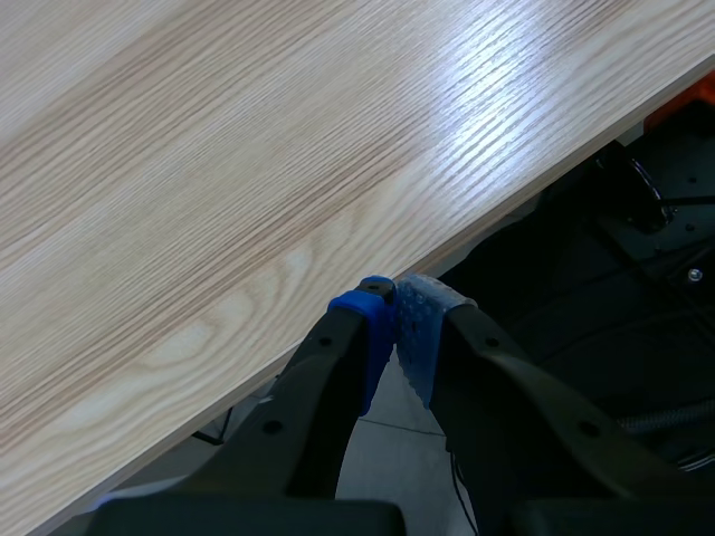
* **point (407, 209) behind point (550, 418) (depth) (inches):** 4
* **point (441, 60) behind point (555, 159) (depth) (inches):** 1
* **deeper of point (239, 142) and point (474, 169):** point (239, 142)
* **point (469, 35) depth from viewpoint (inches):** 7
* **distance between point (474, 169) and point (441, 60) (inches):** 2
